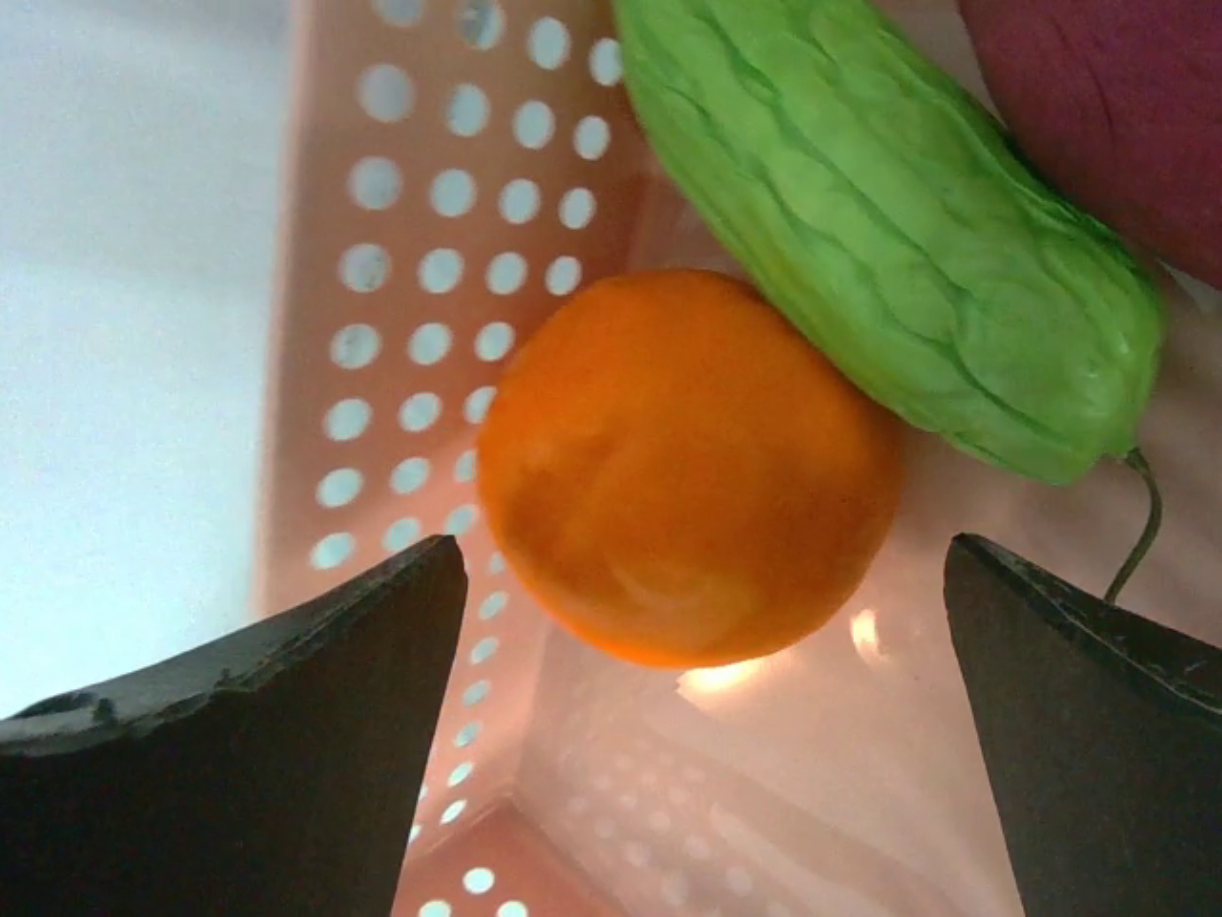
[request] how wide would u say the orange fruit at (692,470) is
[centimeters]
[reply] ~7.5 cm
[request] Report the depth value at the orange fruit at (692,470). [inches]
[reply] ~5.1 in
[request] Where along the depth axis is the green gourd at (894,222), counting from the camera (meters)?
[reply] ~0.112 m
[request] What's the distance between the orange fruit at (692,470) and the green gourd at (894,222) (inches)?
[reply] ~1.9 in
